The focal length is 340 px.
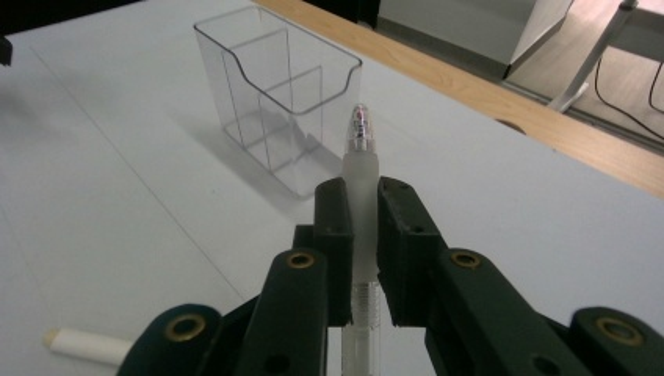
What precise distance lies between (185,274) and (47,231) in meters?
0.117

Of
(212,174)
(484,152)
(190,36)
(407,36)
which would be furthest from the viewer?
(407,36)

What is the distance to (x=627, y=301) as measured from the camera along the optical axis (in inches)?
8.90

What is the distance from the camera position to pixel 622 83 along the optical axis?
157.1cm

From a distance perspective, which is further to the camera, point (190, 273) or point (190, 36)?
point (190, 36)

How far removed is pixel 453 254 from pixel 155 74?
42.2 centimetres

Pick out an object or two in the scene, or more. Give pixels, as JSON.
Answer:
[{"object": "clear frosted pen", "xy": [359, 188]}]

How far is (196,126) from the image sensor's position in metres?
0.334

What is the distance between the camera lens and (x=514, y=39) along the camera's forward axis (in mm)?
1467

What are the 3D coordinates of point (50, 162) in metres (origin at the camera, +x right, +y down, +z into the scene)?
(-0.247, -0.023, 0.298)

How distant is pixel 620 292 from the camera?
0.755ft

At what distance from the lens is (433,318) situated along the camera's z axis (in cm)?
7.3

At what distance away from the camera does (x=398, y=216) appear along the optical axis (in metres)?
0.080

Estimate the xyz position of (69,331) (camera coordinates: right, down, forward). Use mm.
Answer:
(-151, 83, 196)

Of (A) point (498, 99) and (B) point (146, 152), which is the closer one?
(B) point (146, 152)

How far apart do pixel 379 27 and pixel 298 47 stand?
1843 mm

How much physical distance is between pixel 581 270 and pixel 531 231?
40mm

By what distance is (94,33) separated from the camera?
0.452m
